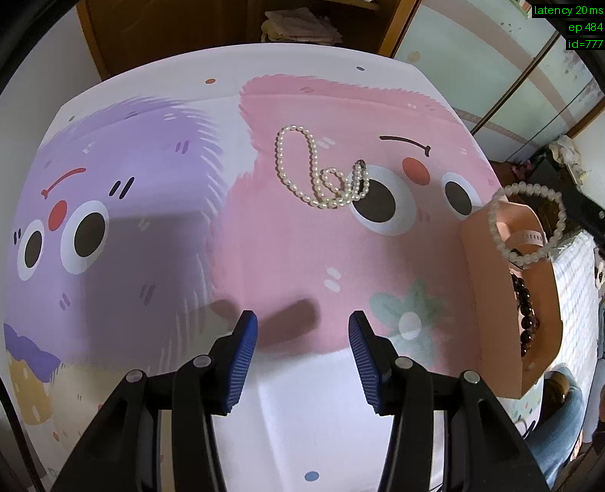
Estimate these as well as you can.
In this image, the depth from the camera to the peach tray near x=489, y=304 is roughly 154 mm.
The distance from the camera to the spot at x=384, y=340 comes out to 90 mm.
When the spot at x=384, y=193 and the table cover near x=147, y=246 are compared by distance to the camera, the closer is the table cover near x=147, y=246.
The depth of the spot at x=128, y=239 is 145 mm.
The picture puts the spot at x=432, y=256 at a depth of 180 mm.
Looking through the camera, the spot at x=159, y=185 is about 164 mm away.
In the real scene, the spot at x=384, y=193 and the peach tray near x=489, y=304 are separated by 137 mm, point to point.
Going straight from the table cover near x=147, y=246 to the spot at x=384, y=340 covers 163 mm.
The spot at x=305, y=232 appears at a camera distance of 168 mm.
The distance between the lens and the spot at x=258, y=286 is 150 mm.
